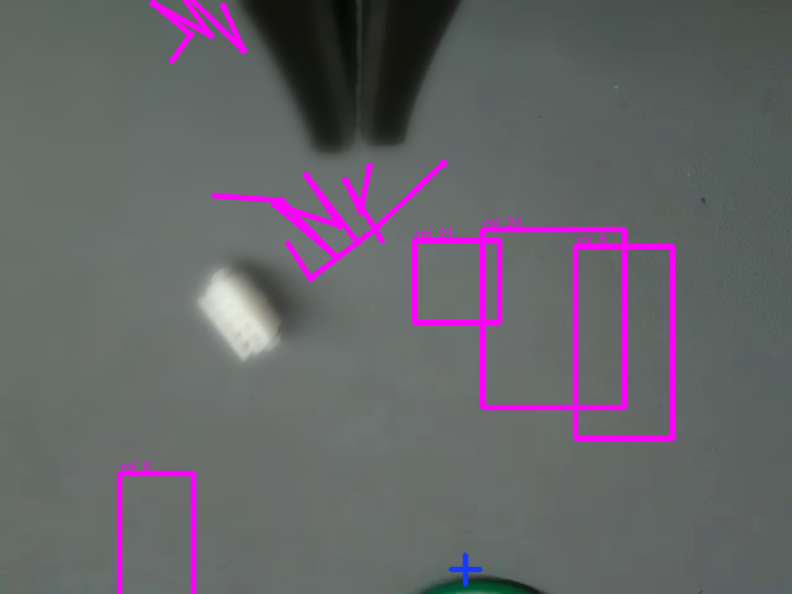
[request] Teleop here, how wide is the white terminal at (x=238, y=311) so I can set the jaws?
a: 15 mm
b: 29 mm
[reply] b: 29 mm
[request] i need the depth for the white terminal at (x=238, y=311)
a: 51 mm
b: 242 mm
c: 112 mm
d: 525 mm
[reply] b: 242 mm
